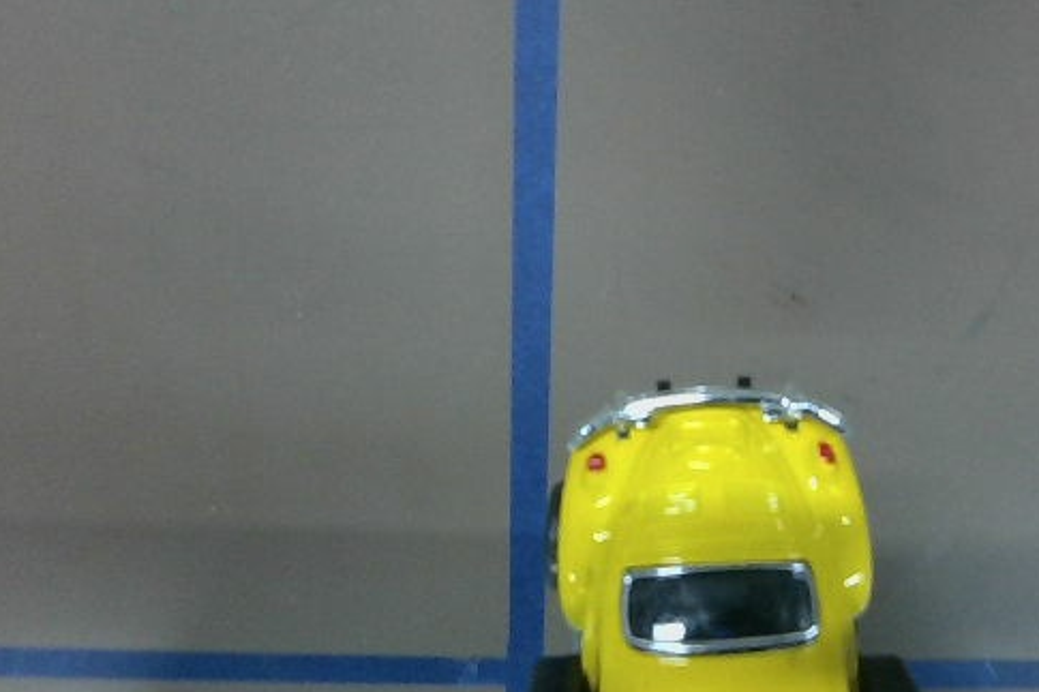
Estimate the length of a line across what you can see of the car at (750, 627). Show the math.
True size ≈ 4.2 cm
Opposite edges: (575, 627), (855, 627)
Apparent size = 855 - 575 = 280 px
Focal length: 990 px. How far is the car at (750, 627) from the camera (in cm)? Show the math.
Depth = focal length × true size / apparent size = 990 × 4.2 / 280 = 14.8 cm
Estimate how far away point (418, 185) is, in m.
0.239
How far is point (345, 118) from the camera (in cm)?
23.3
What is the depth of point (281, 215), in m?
0.239
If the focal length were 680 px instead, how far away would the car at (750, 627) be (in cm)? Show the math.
Depth = focal length × true size / apparent size = 680 × 4.2 / 280 = 10.2 cm
